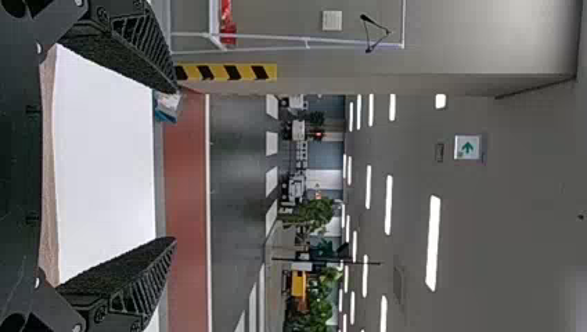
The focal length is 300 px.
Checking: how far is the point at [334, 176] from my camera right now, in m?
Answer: 11.57 metres
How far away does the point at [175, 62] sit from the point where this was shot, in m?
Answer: 2.04 metres
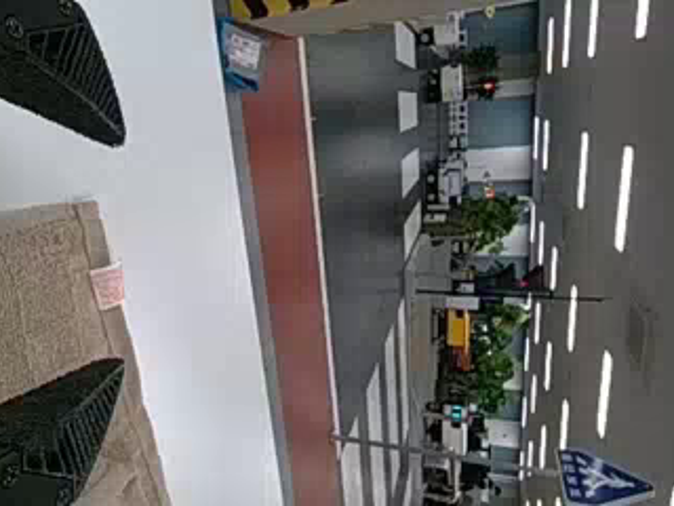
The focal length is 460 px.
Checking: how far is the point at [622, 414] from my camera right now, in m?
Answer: 5.77 metres
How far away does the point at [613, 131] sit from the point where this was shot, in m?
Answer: 6.28 metres
